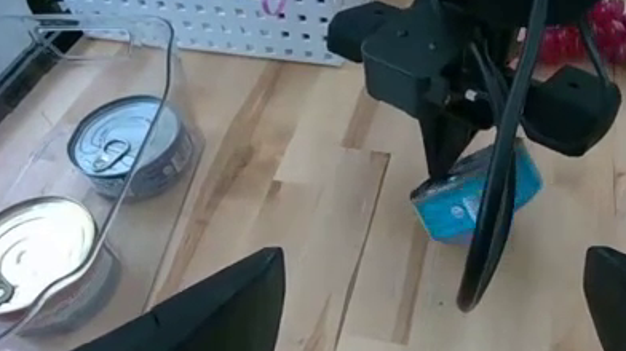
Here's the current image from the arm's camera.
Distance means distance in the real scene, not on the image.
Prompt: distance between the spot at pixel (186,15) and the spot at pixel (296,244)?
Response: ~0.263 m.

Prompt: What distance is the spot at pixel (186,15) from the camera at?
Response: ~0.511 m.

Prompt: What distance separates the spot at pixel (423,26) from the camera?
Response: ~0.268 m.

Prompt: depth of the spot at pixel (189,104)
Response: ~0.496 m.

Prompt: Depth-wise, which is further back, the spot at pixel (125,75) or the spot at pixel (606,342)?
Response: The spot at pixel (125,75).

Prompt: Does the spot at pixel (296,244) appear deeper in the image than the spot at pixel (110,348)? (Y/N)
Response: Y.

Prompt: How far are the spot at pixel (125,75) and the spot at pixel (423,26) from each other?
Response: ~0.359 m.

